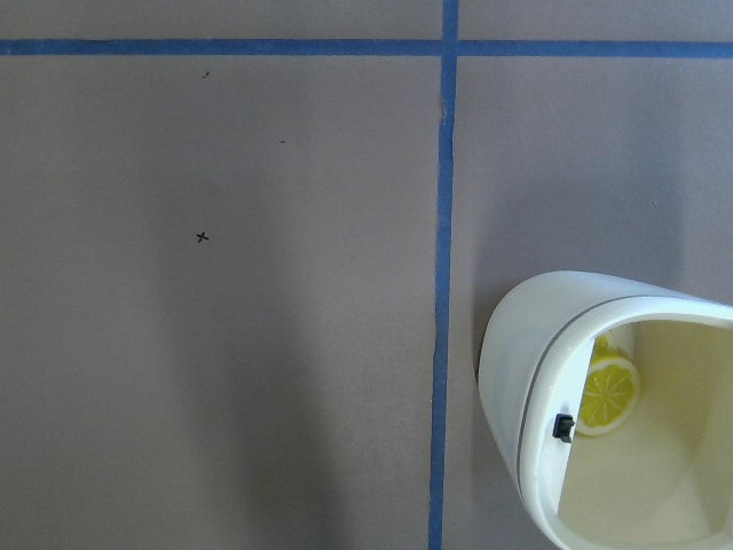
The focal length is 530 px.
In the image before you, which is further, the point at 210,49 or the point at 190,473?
the point at 190,473

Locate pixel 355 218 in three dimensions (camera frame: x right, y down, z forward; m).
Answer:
(-0.008, -0.038, 0.365)

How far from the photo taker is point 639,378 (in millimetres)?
376

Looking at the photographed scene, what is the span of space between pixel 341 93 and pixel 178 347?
0.691 feet

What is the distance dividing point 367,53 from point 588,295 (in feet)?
0.680

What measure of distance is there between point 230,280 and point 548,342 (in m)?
0.217

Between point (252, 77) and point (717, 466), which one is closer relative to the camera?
point (717, 466)

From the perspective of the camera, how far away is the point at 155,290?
37.1 centimetres

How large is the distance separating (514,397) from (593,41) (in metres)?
0.241

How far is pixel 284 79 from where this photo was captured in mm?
350

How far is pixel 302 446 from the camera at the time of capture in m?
0.389

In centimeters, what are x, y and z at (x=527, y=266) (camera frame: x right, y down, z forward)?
(11.2, -0.5, 37.0)

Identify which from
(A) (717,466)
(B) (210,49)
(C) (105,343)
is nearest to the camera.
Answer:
(A) (717,466)

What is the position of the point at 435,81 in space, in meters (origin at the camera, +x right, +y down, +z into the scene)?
(0.045, -0.127, 0.352)

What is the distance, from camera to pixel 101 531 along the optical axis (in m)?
0.397

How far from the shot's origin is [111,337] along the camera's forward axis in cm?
37.6

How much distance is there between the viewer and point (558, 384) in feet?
0.802

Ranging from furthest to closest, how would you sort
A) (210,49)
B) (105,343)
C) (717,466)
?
(105,343)
(210,49)
(717,466)

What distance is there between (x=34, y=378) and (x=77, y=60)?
22.4 centimetres

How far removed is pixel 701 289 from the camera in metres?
0.374

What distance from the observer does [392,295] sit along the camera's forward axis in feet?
1.224

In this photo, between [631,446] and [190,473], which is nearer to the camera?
[631,446]

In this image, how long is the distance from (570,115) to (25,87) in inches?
14.32
